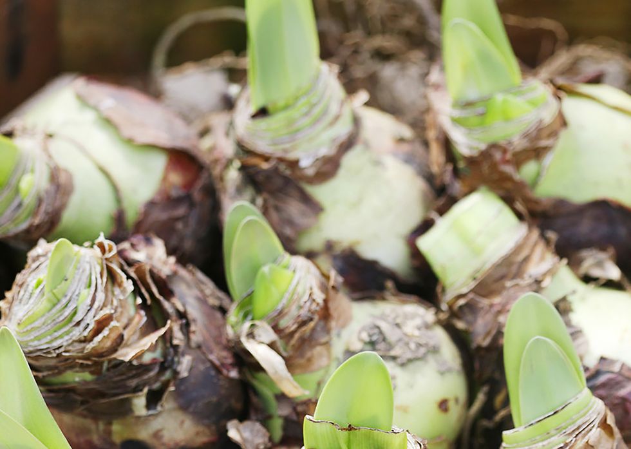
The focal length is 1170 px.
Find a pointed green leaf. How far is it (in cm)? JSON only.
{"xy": [521, 334], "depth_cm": 35.8}
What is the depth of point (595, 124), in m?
0.445
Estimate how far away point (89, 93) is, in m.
0.461
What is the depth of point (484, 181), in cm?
43.5
